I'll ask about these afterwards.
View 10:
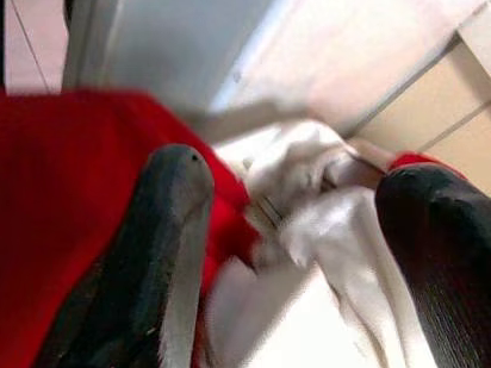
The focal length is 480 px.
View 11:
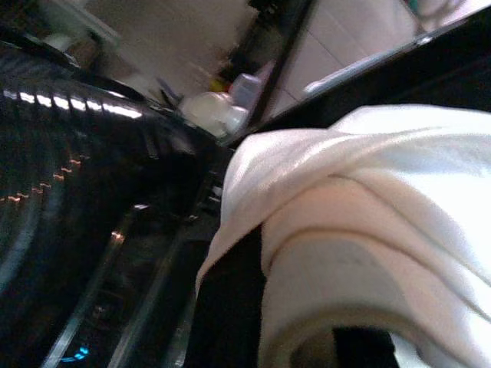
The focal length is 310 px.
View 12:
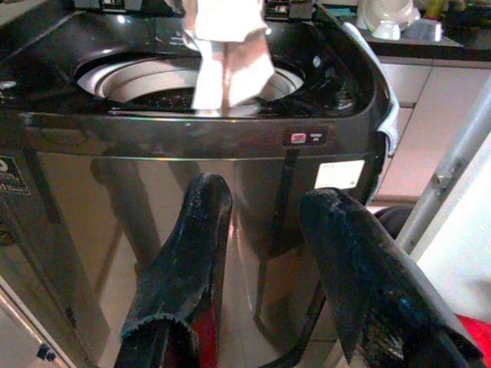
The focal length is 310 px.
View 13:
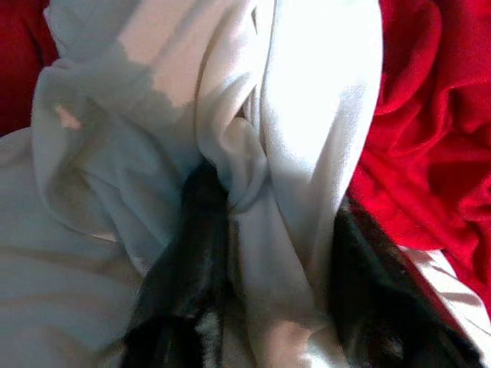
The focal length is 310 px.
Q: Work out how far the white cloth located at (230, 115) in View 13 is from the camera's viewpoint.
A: 77mm
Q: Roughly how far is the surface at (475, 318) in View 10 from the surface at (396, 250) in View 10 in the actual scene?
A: 33mm
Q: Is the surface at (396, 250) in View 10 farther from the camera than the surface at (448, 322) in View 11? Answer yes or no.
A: Yes
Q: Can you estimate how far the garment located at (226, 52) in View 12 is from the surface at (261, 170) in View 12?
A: 164mm
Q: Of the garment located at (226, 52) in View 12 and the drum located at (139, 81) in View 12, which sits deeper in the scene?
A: The drum
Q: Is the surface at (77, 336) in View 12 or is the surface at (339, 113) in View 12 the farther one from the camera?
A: The surface at (77, 336) in View 12
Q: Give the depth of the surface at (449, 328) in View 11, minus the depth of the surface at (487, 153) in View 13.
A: -34mm
